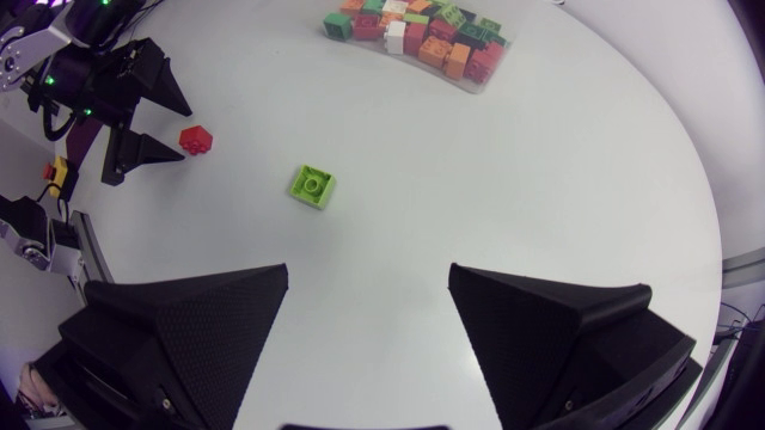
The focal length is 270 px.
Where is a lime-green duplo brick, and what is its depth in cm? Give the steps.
Pixel: (312, 189)
Edges: (306, 202), (319, 170)
Span in pixels = √((319 - 306)² + (202 - 170)²) = 35 px
True span ≈ 3.3 cm
Depth = focal length · true span / span in pixels = 270 · 3.3 / 35 = 25.5 cm
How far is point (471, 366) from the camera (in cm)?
20.9
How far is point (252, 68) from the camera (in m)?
0.322
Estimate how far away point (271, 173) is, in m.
0.273
